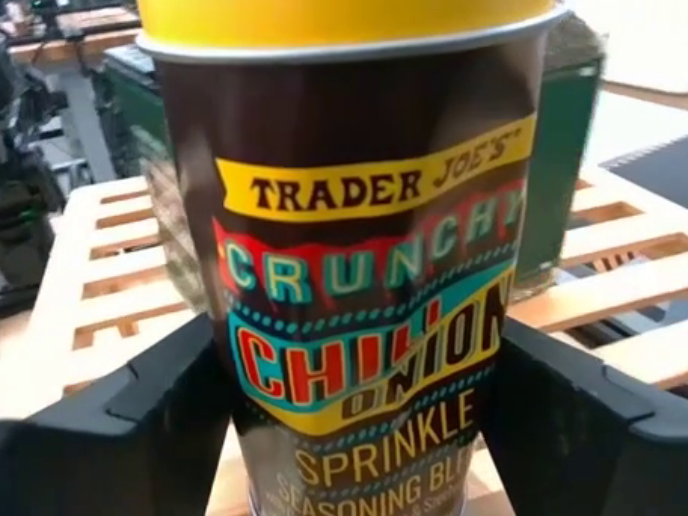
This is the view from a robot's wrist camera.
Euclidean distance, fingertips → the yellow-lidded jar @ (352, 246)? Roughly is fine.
5 centimeters from the fingertips.
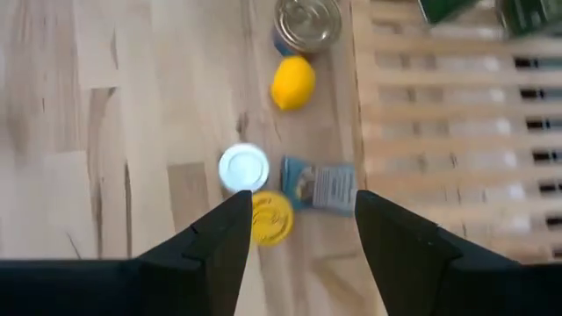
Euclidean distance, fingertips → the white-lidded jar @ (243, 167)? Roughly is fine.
15 centimeters from the fingertips.
